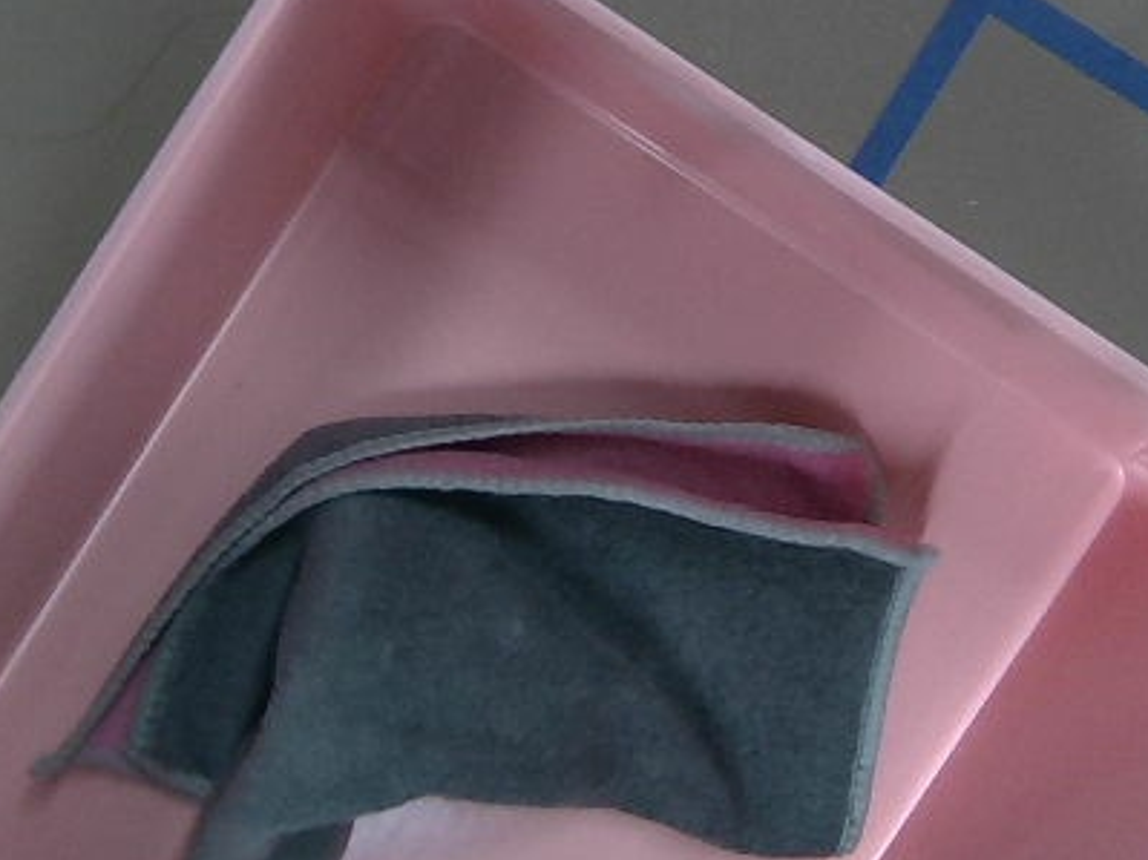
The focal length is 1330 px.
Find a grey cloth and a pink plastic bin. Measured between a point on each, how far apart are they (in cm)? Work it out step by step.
Grey cloth: at (585, 614), depth ≈ 33.5 cm
Pink plastic bin: at (444, 191), depth ≈ 34.0 cm
Offset across the image ≈ 11.3 cm
Depth offset = 34.0 - 33.5 = 0.5 cm
Total distance = √(offset across the image² + depth offset²) = √(11.3² + 0.5²) = 11.3 cm
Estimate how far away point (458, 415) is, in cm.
34.4
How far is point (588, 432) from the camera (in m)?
0.340
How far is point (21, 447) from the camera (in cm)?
24.7
